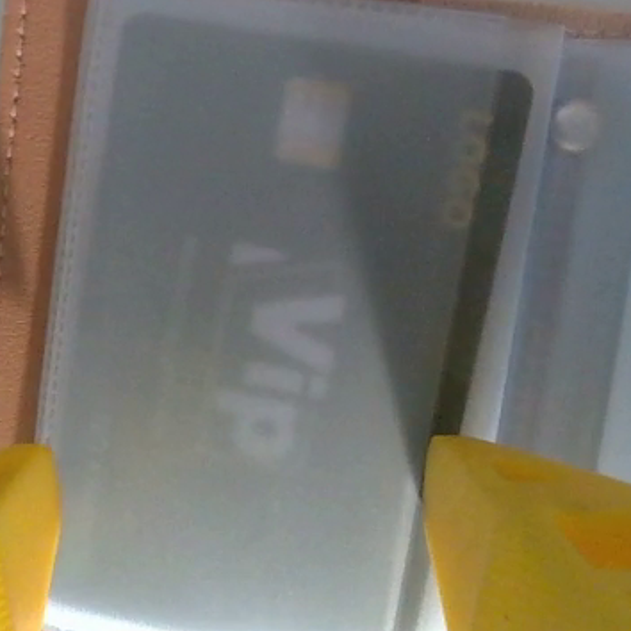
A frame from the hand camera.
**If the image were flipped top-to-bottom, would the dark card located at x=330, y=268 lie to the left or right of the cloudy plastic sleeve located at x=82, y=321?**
right

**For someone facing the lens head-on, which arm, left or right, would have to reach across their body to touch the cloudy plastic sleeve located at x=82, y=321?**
left

